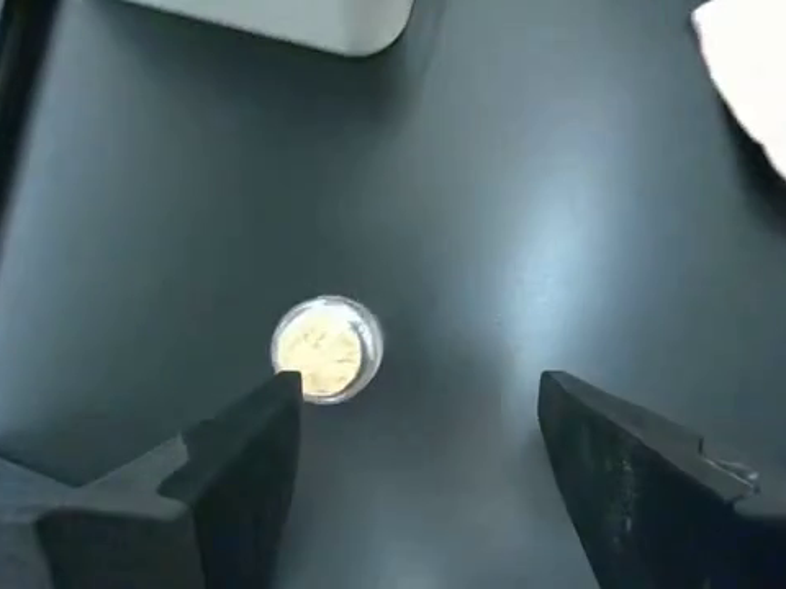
Would the tool's pointing direction hit within 5 centimetres of the jar at pixel <326, 347>?
[1] Yes
[2] No
Answer:
1
Is the gripper going to be short of the jar at pixel <326, 347> even after moving 3.1 centimetres in the direction it points?
[1] No
[2] Yes
Answer:
2
